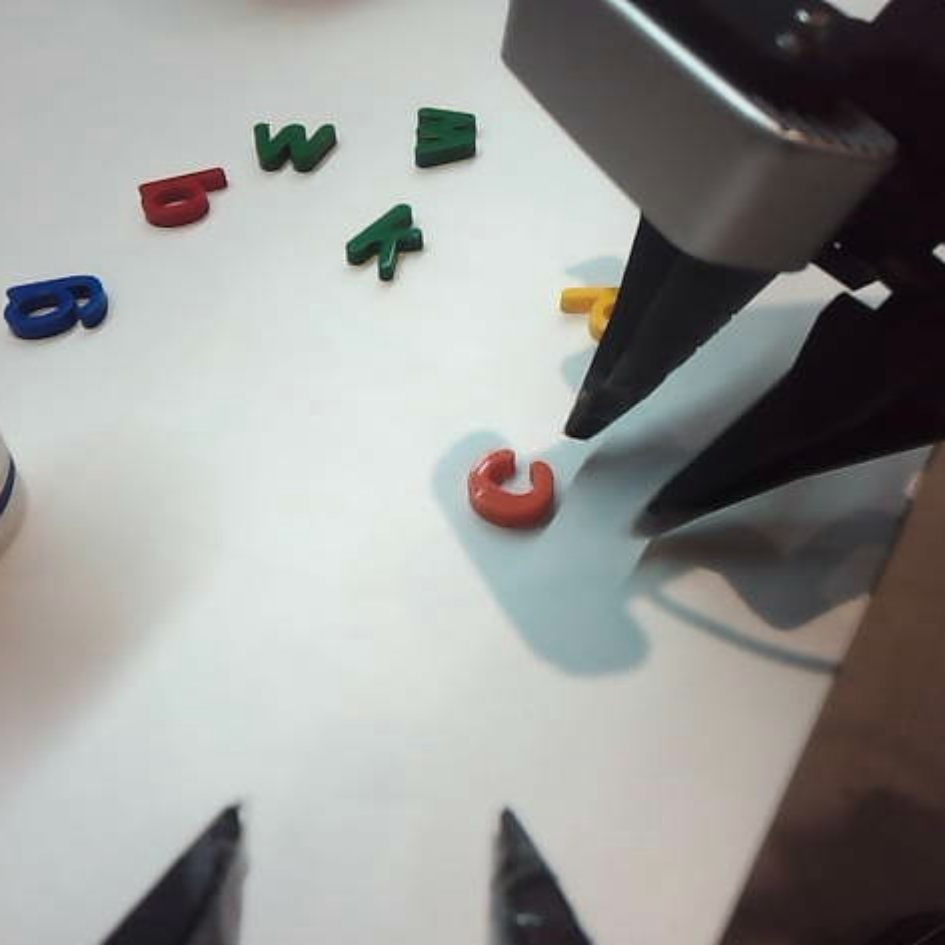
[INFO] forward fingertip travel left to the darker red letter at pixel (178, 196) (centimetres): 28.1
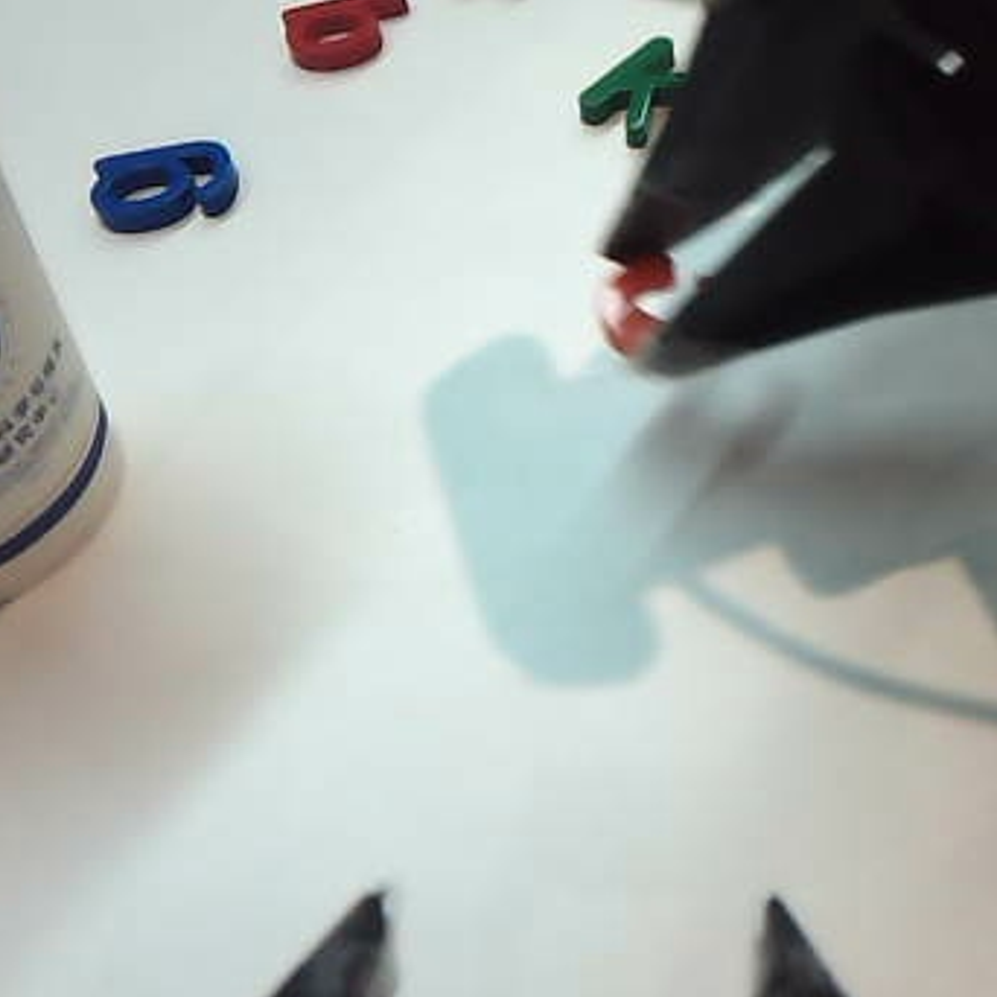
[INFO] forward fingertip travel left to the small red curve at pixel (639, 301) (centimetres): 15.9
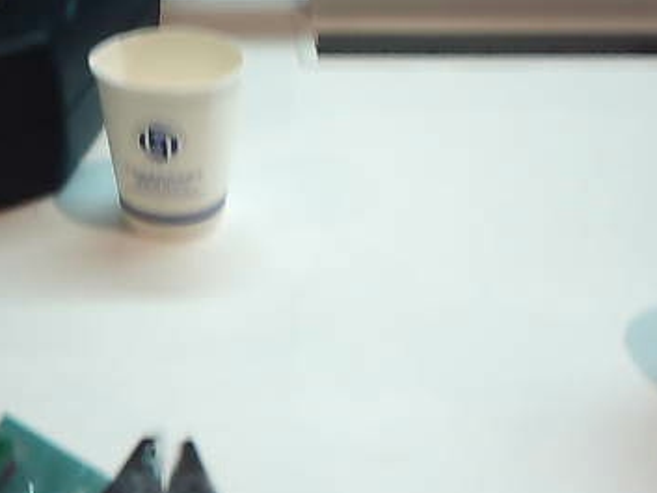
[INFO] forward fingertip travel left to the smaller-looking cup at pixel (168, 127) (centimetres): 26.5
